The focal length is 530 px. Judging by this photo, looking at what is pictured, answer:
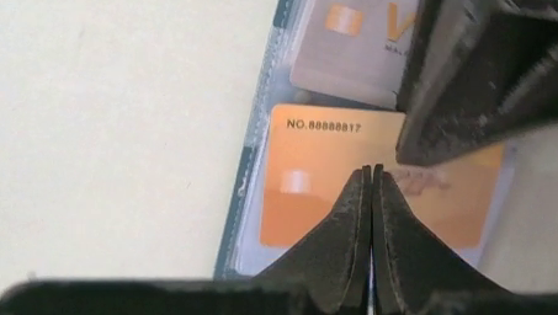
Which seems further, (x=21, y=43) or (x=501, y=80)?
(x=21, y=43)

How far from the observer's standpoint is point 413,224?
0.101m

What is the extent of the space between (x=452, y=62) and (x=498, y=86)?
20 mm

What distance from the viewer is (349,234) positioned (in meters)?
0.098

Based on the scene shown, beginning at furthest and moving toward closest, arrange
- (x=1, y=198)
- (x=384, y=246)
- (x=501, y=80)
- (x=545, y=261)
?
(x=545, y=261) > (x=1, y=198) > (x=501, y=80) > (x=384, y=246)

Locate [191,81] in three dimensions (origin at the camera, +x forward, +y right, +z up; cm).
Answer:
(18.4, -2.8, 2.5)

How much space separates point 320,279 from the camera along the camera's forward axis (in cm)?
7.9

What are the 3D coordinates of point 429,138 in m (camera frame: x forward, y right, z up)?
(0.152, 0.044, 0.006)

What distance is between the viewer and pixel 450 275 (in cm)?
7.7

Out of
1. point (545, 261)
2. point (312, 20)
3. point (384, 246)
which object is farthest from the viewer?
point (545, 261)

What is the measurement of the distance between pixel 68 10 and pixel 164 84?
0.116 feet

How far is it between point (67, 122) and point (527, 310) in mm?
177

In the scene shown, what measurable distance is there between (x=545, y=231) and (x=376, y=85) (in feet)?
0.358

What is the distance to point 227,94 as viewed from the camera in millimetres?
186

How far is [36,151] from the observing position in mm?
189

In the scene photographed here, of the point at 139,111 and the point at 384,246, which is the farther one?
the point at 139,111

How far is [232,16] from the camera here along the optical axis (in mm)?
176

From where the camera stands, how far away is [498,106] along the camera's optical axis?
0.137m

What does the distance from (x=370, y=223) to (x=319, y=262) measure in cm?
2.2

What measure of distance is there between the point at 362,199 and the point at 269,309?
0.284ft

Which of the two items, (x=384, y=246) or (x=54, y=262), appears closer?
(x=384, y=246)

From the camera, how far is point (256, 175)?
0.192m

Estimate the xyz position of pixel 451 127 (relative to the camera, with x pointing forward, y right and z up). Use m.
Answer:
(0.146, 0.049, 0.008)
